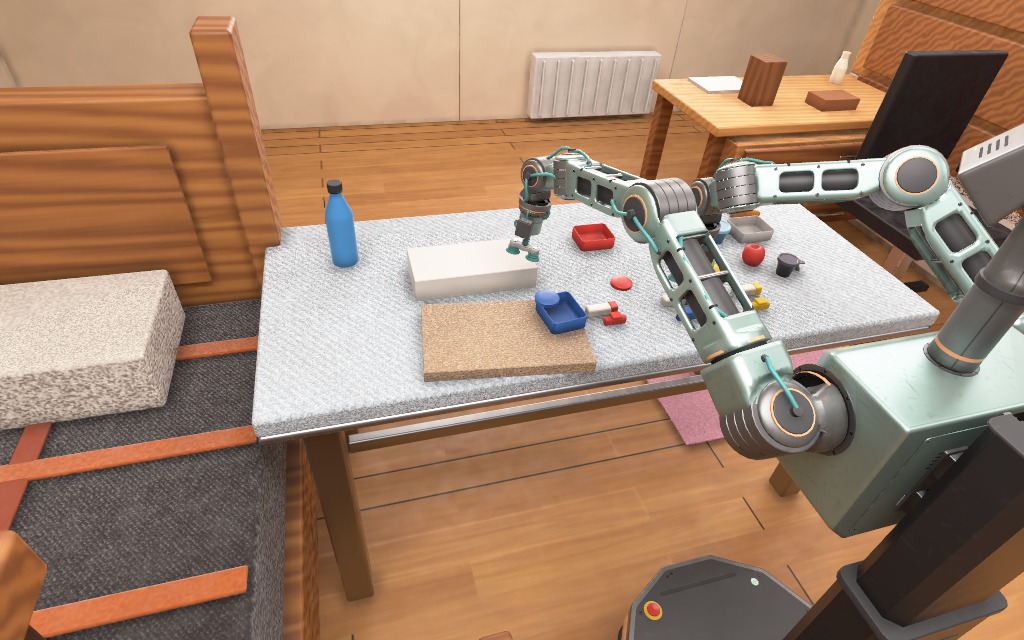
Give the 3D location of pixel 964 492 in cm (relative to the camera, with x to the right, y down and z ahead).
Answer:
(54.9, 20.9, 69.4)

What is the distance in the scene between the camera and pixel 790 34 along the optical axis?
486.3 centimetres

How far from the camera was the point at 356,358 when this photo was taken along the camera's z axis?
1204 mm

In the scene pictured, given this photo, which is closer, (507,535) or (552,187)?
(552,187)

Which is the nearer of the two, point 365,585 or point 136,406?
point 136,406

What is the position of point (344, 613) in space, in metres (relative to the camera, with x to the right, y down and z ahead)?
(-0.488, 0.855, 1.668)

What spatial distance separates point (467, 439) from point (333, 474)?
918mm

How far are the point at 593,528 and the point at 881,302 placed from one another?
1.104 meters

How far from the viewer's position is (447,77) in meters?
4.322

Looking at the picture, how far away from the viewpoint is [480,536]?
1.878m

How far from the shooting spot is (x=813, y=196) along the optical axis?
95.6 cm

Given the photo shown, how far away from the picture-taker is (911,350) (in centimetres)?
79.9

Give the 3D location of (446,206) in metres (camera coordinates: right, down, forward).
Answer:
(-0.403, -0.698, 3.519)

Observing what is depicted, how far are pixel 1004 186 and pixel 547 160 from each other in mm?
721

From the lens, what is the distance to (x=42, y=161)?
1237 millimetres

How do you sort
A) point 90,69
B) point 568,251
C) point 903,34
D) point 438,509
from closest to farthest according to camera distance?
point 568,251 → point 438,509 → point 903,34 → point 90,69

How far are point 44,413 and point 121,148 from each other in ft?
1.951

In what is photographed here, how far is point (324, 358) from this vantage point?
1.198 metres

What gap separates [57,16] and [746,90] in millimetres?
4058

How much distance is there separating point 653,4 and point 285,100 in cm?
285.6

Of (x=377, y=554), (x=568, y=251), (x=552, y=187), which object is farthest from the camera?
(x=377, y=554)

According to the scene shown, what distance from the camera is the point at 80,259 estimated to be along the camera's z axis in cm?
139.4

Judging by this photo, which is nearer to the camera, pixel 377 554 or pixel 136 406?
pixel 136 406
